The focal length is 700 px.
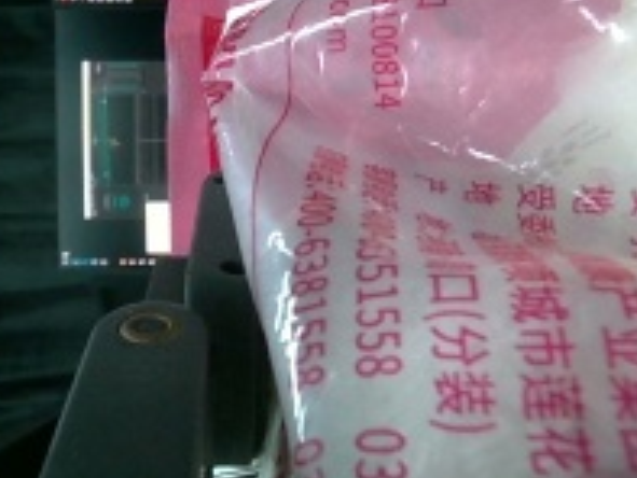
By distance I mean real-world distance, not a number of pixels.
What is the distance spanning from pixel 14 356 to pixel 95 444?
2261 mm

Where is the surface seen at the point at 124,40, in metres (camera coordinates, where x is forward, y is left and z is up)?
(1.754, 0.496, 0.508)

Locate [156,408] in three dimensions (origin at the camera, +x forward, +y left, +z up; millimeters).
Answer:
(67, 15, -16)

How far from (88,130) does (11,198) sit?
462 millimetres

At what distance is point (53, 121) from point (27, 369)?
2.510 feet

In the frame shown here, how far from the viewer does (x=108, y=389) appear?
0.226 feet

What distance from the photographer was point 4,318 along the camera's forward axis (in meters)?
2.085

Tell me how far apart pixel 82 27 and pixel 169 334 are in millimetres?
1848

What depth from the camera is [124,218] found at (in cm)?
178.9

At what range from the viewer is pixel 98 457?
0.060 meters

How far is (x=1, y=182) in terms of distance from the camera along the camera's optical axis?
2.035 meters

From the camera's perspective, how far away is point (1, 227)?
2052 millimetres

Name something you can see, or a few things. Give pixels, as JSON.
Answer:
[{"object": "bag", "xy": [590, 256]}]

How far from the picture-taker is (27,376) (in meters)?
2.114

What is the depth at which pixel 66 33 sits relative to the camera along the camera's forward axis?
174.2 centimetres
